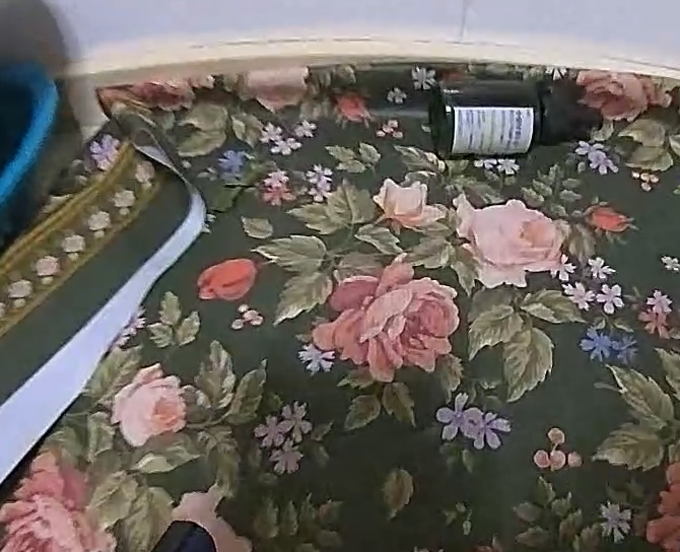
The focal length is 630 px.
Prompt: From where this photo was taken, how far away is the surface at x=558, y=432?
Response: 226 mm

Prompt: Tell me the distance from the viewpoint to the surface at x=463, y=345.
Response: 254 mm

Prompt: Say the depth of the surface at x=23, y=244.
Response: 289 mm

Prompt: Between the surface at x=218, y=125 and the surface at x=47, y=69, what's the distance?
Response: 123 mm

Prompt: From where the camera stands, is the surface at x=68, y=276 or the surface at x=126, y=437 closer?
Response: The surface at x=126, y=437

